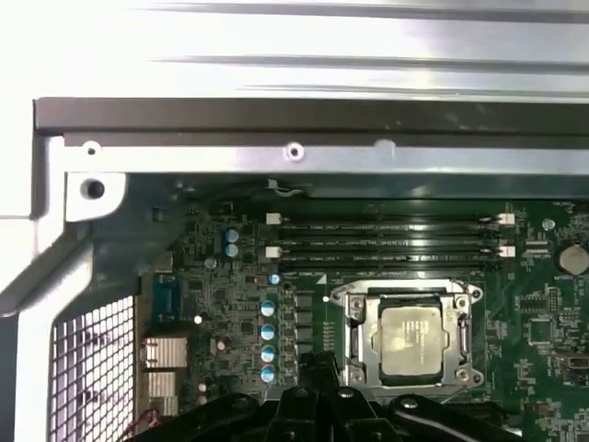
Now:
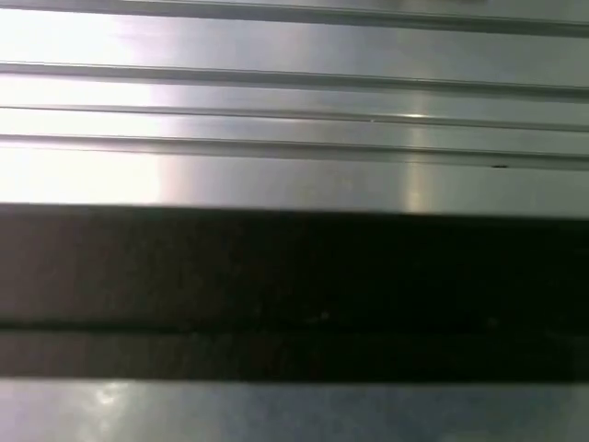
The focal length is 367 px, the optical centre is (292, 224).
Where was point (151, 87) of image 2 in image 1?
[293, 71]
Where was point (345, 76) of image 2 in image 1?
[438, 60]
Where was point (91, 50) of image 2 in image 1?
[246, 42]
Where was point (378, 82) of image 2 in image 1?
[462, 64]
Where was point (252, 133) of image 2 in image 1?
hidden
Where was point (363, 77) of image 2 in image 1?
[451, 60]
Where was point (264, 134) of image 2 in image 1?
hidden
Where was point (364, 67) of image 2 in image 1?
[452, 53]
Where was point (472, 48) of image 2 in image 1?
[533, 35]
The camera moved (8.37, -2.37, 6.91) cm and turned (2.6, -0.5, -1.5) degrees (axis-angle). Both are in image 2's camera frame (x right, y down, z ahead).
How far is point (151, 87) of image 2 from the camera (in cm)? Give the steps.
Same point in image 1: (293, 71)
Lens distortion: small
Corrected for the turn = (293, 71) rotated by (-2.6, 0.5, 1.5) degrees = (300, 90)
Disparity in x = 300 − 151 = 149 px
Pixels from centre = 300 − 292 = 8 px
Depth = (focal length × move right − pixels from centre × move ahead) / disparity = (367 × 8.37 − 8 × 6.91) / 149 = (3071.79 − 55.28) / 149 = 3016.51 / 149 = 20.2 cm
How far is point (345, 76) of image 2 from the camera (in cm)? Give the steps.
Same point in image 1: (438, 60)
Lens distortion: small
Corrected for the turn = (438, 60) rotated by (-2.6, 0.5, 1.5) degrees = (443, 83)
Disparity in x = 443 − 345 = 98 px
Pixels from centre = 443 − 292 = 151 px
Depth = (focal length × move right − pixels from centre × move ahead) / disparity = (367 × 8.37 − 151 × 6.91) / 98 = (3071.79 − 1043.41) / 98 = 2028.38 / 98 = 20.7 cm
